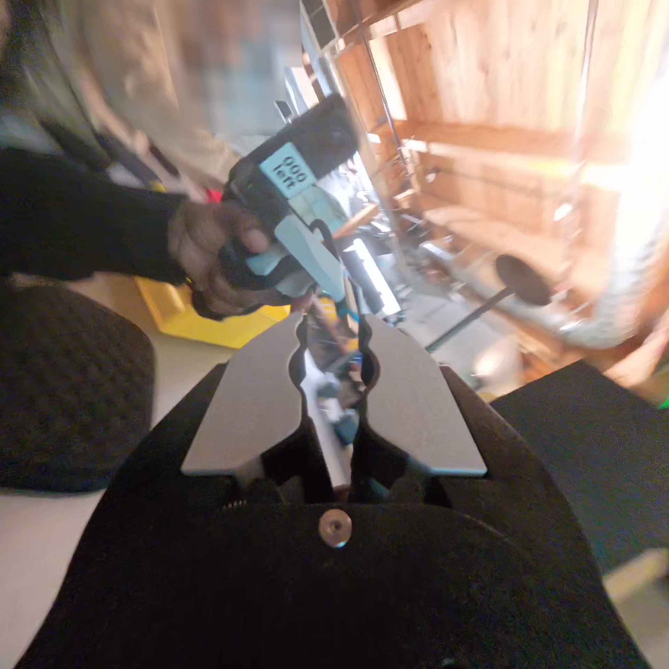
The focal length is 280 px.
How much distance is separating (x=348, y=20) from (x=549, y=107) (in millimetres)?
3056

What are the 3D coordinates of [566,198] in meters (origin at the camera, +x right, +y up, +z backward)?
(2.412, 1.417, -2.924)

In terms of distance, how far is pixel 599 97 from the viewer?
7.035 ft

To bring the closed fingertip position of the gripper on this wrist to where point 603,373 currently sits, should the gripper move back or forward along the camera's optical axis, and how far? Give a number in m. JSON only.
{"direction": "forward", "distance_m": 0.456}

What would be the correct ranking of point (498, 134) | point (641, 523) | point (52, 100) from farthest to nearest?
point (498, 134)
point (52, 100)
point (641, 523)

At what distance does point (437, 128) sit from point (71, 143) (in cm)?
430.6

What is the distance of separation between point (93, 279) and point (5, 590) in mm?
265

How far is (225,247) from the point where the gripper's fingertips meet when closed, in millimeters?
96

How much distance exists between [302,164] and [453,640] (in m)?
0.264

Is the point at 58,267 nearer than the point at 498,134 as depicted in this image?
Yes

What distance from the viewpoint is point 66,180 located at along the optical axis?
18.5cm

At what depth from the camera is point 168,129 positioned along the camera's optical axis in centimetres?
59.9

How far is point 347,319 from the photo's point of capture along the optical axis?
6.09 inches

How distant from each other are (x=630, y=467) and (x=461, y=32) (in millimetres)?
3959

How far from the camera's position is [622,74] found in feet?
6.414

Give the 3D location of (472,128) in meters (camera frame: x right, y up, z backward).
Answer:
(1.617, 2.413, -3.286)

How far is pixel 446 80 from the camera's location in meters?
3.253

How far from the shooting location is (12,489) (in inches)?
6.40

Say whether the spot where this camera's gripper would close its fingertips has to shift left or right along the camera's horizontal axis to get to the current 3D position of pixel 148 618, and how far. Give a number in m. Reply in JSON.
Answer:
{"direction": "left", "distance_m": 0.026}

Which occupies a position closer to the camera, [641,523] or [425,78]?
[641,523]

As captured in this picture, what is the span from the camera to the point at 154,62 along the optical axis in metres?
0.625

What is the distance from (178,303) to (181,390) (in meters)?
0.106

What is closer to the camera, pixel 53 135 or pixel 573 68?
pixel 53 135

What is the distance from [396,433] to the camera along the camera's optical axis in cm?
7.2

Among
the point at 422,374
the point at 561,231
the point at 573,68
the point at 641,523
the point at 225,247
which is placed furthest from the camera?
the point at 561,231

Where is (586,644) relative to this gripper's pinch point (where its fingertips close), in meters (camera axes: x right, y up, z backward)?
(0.035, -0.051, 0.106)

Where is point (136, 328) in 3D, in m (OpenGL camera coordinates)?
(-0.216, 0.006, -0.307)
